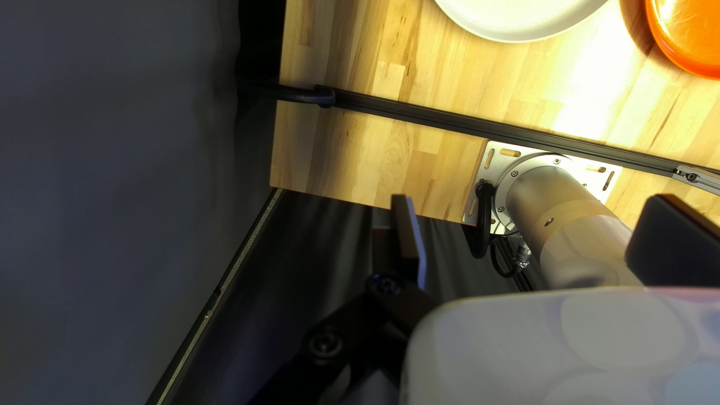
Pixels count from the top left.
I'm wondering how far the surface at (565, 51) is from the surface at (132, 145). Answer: 0.499 m
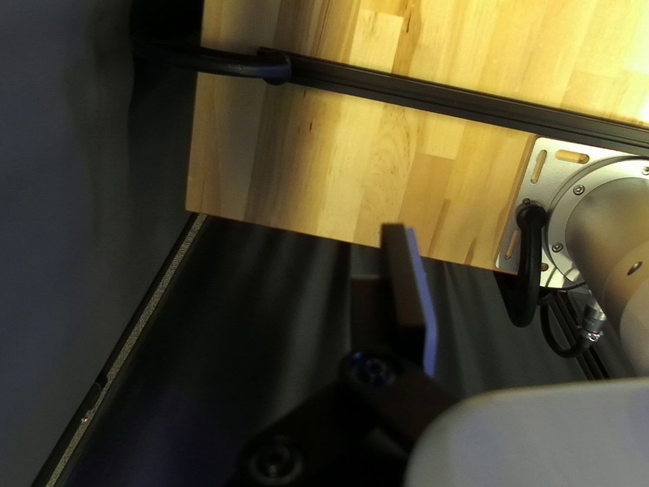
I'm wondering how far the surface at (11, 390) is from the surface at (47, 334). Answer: 0.063 m
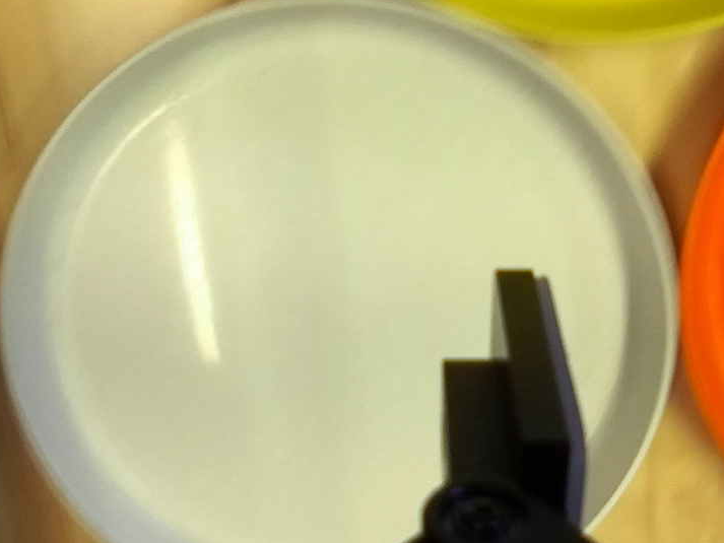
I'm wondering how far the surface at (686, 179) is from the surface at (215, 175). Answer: 0.175 m
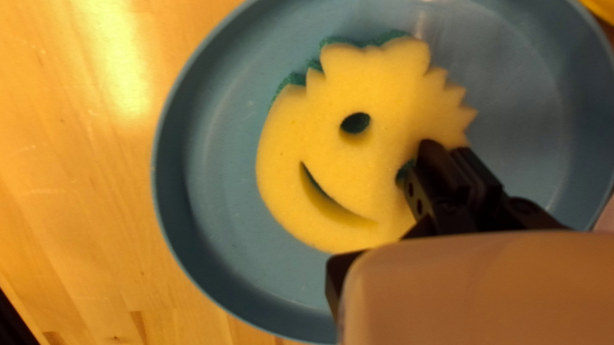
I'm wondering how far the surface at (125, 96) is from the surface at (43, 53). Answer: 0.038 m
